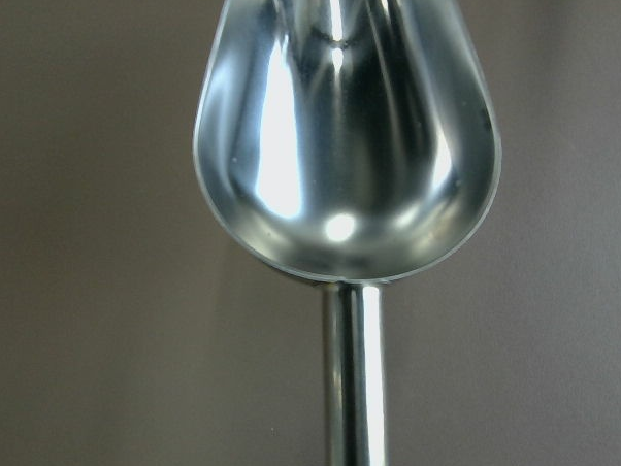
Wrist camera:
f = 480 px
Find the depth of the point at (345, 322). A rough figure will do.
11 cm.

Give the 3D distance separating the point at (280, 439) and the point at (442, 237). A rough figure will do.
16 cm.

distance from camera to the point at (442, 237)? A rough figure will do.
14 cm.

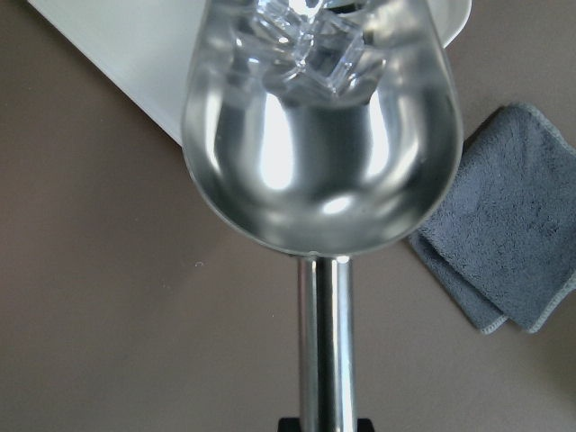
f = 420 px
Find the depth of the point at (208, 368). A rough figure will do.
30 cm.

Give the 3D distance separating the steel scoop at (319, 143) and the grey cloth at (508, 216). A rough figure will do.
21 cm.

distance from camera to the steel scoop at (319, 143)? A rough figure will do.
14 cm.

